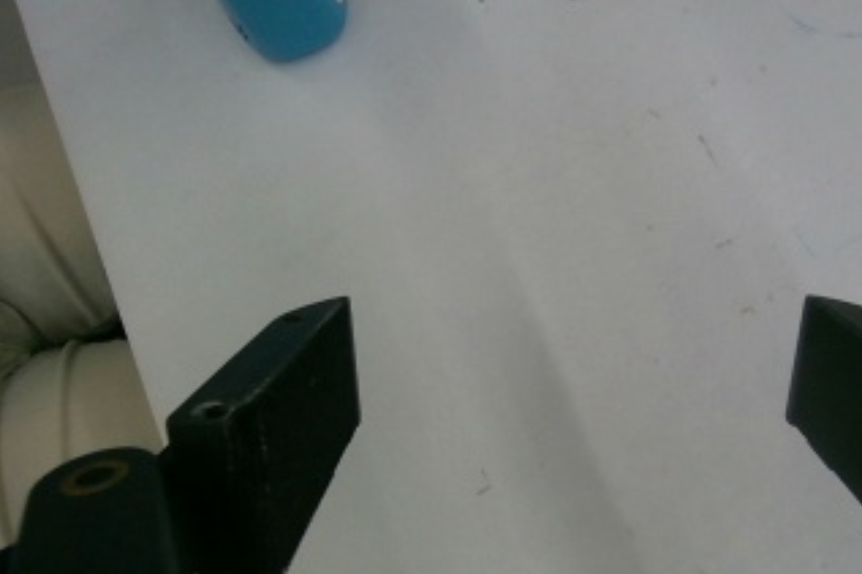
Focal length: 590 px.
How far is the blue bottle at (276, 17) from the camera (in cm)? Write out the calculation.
Physical size ≈ 4.4 cm
Edge pixels: (229, 17), (343, 17)
Apparent size = 343 - 229 = 114 px
Depth = focal length × physical size / apparent size = 590 × 4.4 / 114 = 22.8 cm
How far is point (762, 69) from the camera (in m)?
0.25
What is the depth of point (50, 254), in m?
0.36
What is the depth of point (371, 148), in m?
0.24
